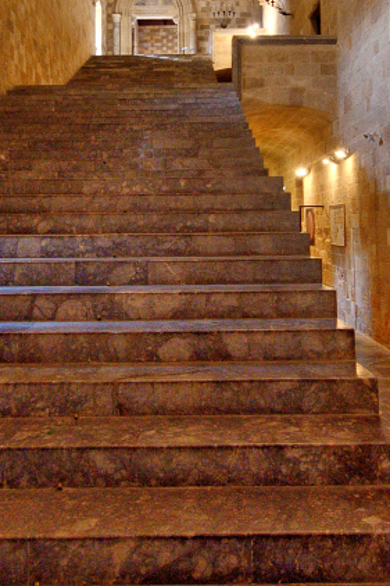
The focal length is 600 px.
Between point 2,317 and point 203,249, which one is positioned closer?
point 2,317

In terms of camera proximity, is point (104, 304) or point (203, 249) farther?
point (203, 249)

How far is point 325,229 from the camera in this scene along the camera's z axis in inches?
430

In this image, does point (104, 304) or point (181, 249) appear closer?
point (104, 304)

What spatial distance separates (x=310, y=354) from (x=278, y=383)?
16.3 inches

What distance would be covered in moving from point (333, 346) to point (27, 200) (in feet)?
9.58

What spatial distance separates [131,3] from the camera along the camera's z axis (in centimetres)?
2270

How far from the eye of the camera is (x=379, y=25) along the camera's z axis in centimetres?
718

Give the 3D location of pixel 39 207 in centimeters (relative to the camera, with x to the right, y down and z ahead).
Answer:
(-129, -73, 488)

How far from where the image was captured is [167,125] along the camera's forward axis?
6.80 meters

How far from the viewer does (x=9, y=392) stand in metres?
2.79

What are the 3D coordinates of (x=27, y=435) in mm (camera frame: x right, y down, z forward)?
(-695, 558, 2615)

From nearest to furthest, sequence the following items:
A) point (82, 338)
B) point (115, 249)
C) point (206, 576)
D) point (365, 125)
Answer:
point (206, 576) → point (82, 338) → point (115, 249) → point (365, 125)

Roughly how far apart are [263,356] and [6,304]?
1.45 meters

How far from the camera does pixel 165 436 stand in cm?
262

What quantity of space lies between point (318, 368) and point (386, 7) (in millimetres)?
5733

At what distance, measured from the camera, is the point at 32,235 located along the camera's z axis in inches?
176

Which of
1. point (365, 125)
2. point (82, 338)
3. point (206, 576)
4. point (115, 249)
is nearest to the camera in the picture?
point (206, 576)

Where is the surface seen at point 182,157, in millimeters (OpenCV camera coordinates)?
(-127, -1356, 5774)

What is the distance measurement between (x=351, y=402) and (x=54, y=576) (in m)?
1.39

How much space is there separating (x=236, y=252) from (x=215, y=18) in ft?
68.8

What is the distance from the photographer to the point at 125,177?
17.5 ft

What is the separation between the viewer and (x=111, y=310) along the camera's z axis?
3.50 meters
